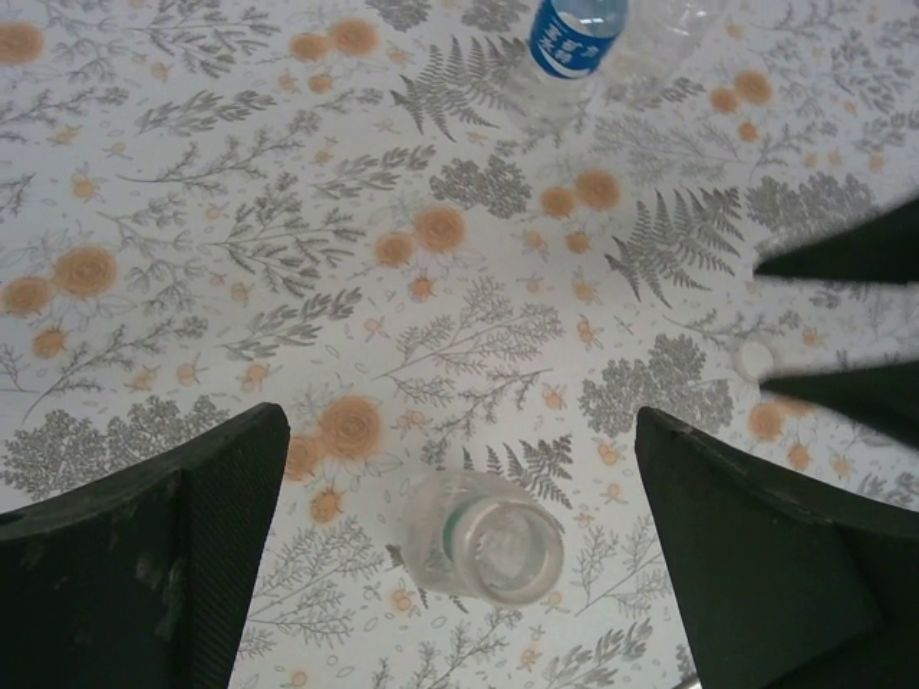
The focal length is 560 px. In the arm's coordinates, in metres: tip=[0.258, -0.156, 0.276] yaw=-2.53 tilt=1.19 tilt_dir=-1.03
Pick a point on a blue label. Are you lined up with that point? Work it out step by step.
Blue label: at (569, 53)
Going straight down, the gripper lands at: (399, 486)
Error right in the image ~ 0.106 m
Error up in the image ~ 0.296 m
Image right, in the arm's axes = (cos(yaw), sin(yaw)) = (cos(-2.53), sin(-2.53)) = (-0.819, -0.574)
Image up, in the arm's axes = (-sin(yaw), cos(yaw)) = (0.574, -0.819)
Move = error right * image right + error up * image up = 0.106 * (-0.819, -0.574) + 0.296 * (0.574, -0.819) = (0.083, -0.303) m
Goal = tip + move = (0.258, -0.156) + (0.083, -0.303) = (0.341, -0.459) m
Length of the move = sqrt(0.083**2 + (-0.303)**2) = 0.314 m
Lined up (within 0.02 m)? 0.314 >= 0.02, so no
